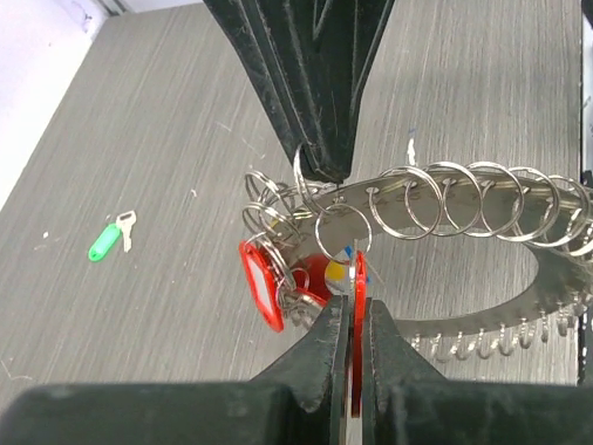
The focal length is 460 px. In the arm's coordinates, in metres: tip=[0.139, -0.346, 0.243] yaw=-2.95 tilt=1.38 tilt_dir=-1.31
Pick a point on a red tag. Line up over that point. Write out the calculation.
Red tag: pixel (356, 320)
Going straight down, the gripper lands at: (447, 414)
Error right in the image: about 0.009 m (measured parallel to the ground, though from here the point appears left of the landing spot)
Error up in the image: about -0.013 m (measured parallel to the ground, though from here the point appears above the landing spot)
Image right, in the arm's axes = (cos(yaw), sin(yaw)) = (cos(-2.95), sin(-2.95)) = (-0.982, -0.190)
Image up, in the arm's axes = (-sin(yaw), cos(yaw)) = (0.190, -0.982)
Move = error right * image right + error up * image up = 0.009 * (-0.982, -0.190) + (-0.013) * (0.190, -0.982) = (-0.011, 0.011) m
Target = tip + move = (0.139, -0.346) + (-0.011, 0.011) = (0.128, -0.335) m
Length of the move = sqrt((-0.011)^2 + 0.011^2) = 0.016 m
Already lined up (within 0.02 m)? 0.016 < 0.02, so yes
